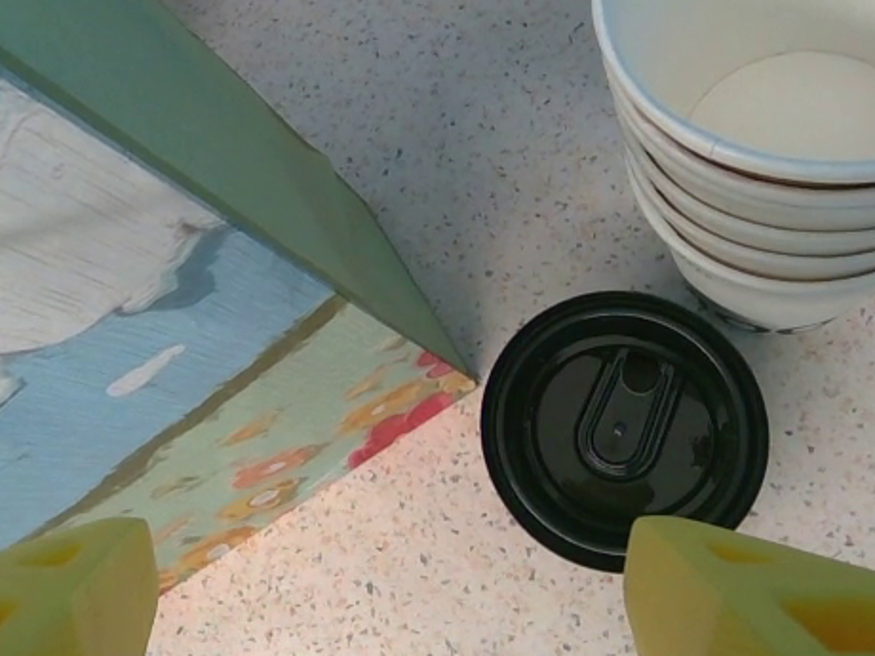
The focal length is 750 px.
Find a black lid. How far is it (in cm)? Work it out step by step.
Pixel: (622, 413)
Edges: (490, 475), (752, 375)
Span in pixels = sqrt((752 - 490)^2 + (475 - 375)^2) = 280 px
Physical span ≈ 8.9 cm
Distance from the camera = focal length * physical span / span in pixels = 750 * 8.9 / 280 = 23.8 cm
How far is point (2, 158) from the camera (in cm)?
11.2
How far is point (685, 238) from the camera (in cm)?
19.5
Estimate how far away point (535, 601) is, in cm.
28.5
